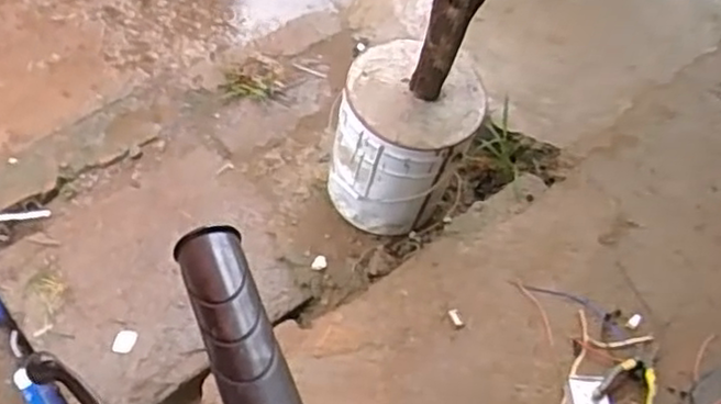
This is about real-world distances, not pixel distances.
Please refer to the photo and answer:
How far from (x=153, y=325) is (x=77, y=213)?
364 millimetres

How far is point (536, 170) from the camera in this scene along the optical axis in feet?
5.817

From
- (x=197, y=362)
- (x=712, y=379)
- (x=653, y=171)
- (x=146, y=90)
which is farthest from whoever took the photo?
(x=146, y=90)

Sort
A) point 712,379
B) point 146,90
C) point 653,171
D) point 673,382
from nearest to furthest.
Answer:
point 712,379 → point 673,382 → point 653,171 → point 146,90

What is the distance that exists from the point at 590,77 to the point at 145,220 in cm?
119.7

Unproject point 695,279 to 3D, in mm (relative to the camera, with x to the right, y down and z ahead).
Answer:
(703, 163, 1556)

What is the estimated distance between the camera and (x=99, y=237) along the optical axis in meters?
1.710

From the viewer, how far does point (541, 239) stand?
1.595m

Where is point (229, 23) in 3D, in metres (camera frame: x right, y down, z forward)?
(-0.386, -0.525, 2.128)

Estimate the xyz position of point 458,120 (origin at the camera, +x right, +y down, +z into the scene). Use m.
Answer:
(0.201, -0.168, 1.498)

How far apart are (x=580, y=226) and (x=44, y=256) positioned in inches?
47.79

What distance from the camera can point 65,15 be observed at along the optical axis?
82.68 inches

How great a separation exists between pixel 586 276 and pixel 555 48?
2.420 ft

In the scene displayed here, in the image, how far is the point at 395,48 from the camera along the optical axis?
61.74 inches

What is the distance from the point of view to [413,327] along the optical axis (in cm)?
144.6

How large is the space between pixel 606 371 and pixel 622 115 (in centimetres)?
70.8

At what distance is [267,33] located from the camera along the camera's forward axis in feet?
6.902

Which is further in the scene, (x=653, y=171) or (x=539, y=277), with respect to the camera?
(x=653, y=171)

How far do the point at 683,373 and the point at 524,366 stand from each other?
0.305 m

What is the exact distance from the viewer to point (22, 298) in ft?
5.268

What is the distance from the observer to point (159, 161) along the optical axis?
187.5cm

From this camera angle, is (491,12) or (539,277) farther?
(491,12)

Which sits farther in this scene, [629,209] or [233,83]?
[233,83]
